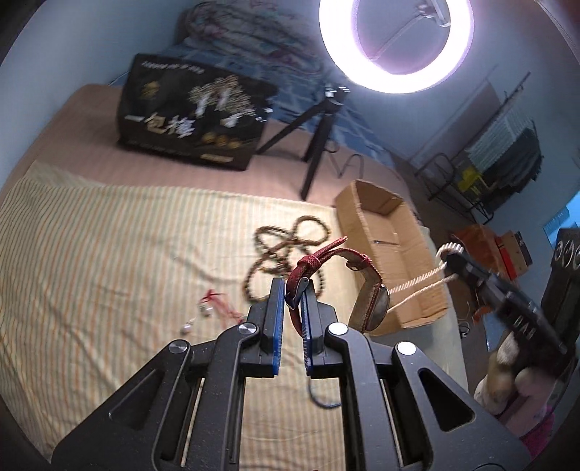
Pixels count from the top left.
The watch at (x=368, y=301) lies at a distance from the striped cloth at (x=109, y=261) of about 25.4 centimeters.
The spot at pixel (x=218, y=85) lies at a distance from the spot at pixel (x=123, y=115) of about 15.0 centimeters.
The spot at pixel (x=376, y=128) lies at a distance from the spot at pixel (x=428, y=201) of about 77.8 centimeters.
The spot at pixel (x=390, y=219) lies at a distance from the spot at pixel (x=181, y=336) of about 45.0 centimeters.
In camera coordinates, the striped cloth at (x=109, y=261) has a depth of 18.5 centimeters.
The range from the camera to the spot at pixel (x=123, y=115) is 22.4 centimeters.
